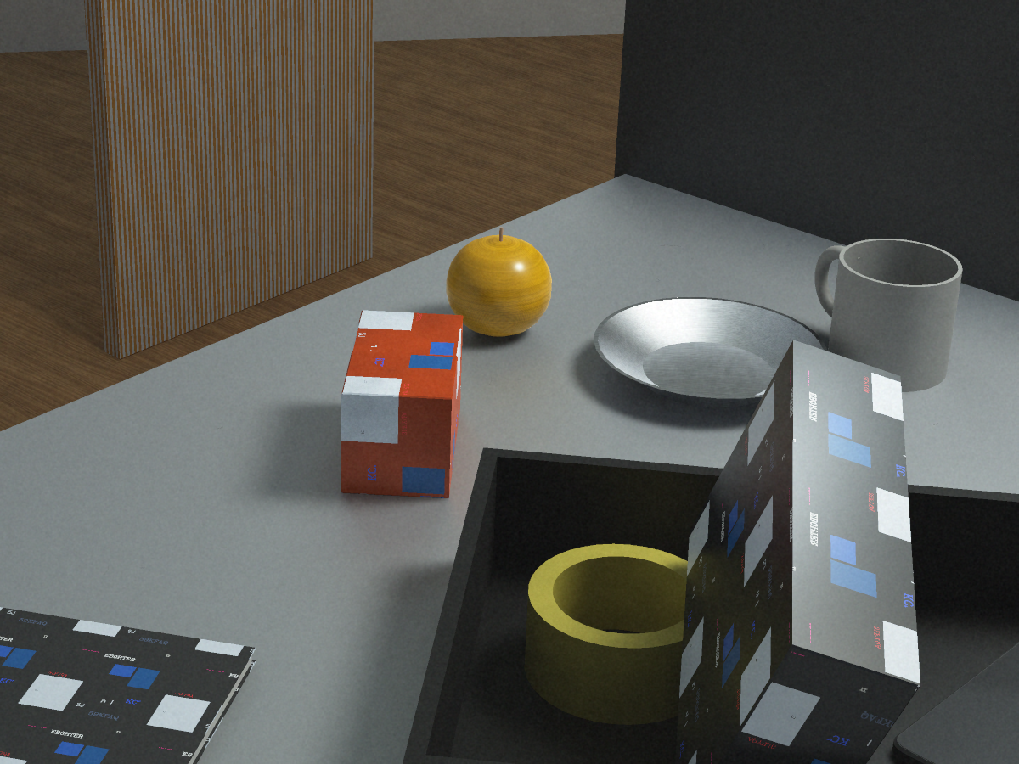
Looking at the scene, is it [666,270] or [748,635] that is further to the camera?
[666,270]

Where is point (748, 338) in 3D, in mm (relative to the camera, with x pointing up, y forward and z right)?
(32, 1468, 174)

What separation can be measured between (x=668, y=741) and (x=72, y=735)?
0.303 metres

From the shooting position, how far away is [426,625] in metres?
1.134

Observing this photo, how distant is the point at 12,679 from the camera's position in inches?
41.59

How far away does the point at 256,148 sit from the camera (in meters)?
3.175

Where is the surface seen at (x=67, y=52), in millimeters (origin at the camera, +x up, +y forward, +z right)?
(726, 4442, -973)

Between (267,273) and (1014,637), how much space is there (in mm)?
2277

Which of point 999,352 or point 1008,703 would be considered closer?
point 1008,703

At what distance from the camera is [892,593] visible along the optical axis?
0.894 m

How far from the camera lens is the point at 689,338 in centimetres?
147.1

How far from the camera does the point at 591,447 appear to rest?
4.356 feet

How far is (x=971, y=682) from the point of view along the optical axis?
108.4cm

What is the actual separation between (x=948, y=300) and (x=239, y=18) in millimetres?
1871

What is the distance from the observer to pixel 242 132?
3141 mm

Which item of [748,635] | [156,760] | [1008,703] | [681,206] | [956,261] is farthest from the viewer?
[681,206]

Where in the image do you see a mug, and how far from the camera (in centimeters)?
(890,311), 139.2 centimeters

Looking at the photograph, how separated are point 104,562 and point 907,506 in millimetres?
486
